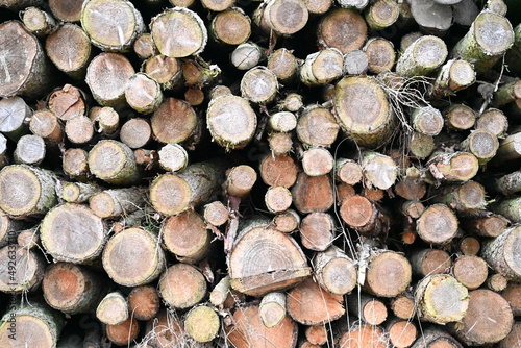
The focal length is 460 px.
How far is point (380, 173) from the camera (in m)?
3.105
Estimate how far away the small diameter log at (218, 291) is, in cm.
298.8
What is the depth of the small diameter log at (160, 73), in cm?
309.4
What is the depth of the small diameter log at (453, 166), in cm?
308.2
